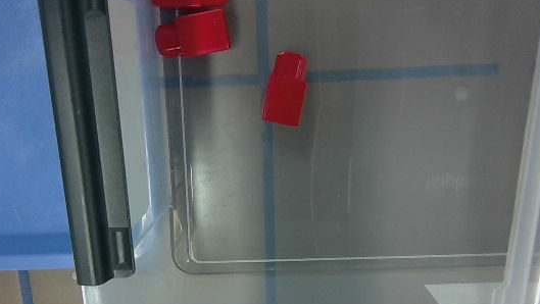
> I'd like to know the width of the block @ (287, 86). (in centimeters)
Approx. 3.2 cm.
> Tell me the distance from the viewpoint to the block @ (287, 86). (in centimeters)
Approx. 37.4 cm.
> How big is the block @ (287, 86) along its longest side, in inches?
Approx. 2.3 in.
